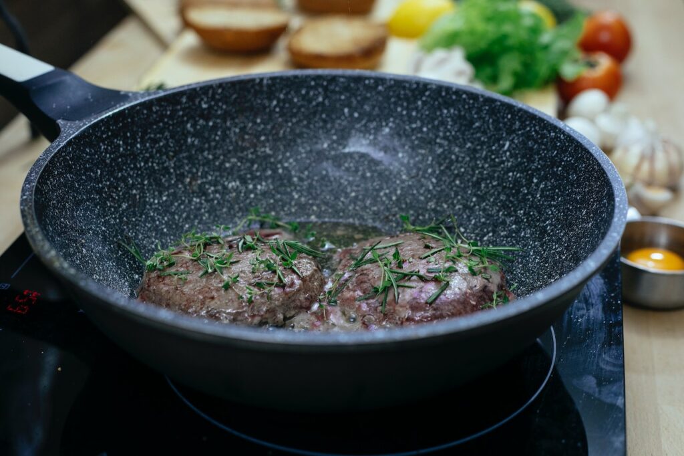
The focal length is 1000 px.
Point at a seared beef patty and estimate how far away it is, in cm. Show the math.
Pixel: (411, 280)
Endpoints: (296, 319), (504, 276)
Span in pixels = sqrt((504 - 296)^2 + (319 - 276)^2) = 212 px
Real span ≈ 11.8 cm
Distance from the camera = focal length * real span / span in pixels = 1000 * 11.8 / 212 = 55.7 cm
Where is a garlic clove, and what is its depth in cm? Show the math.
Pixel: (649, 198)
Endpoints: (627, 196), (672, 199)
Span in pixels = sqrt((672 - 627)^2 + (199 - 196)^2) = 45 px
Real span ≈ 3.3 cm
Distance from the camera = focal length * real span / span in pixels = 1000 * 3.3 / 45 = 73.3 cm
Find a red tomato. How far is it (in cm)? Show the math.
Pixel: (594, 77)
Endpoints: (558, 91), (619, 67)
Span in pixels = sqrt((619 - 558)^2 + (91 - 67)^2) = 66 px
Real span ≈ 5.8 cm
Distance from the camera = focal length * real span / span in pixels = 1000 * 5.8 / 66 = 87.9 cm
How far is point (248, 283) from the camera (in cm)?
56.1
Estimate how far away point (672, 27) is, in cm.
105.6
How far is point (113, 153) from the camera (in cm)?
61.9
